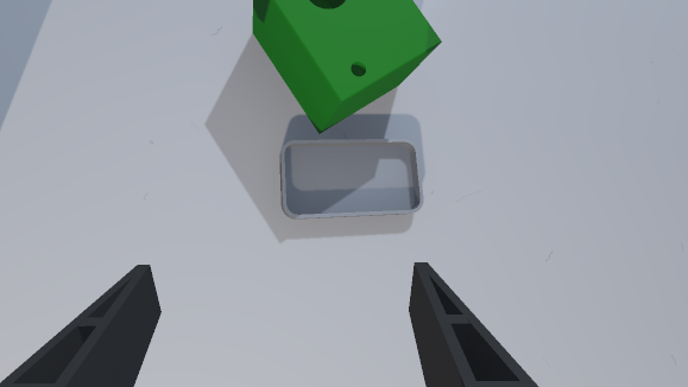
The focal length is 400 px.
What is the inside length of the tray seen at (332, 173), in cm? 7.3 cm
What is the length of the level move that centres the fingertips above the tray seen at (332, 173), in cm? 6.4 cm
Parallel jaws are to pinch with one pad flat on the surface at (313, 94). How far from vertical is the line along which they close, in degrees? 90°
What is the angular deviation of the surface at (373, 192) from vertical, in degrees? 90°
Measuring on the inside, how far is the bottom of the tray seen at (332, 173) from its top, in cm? 0.8 cm
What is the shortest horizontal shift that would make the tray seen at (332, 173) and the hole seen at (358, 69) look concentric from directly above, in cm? 4.2 cm
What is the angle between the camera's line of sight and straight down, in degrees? 15°
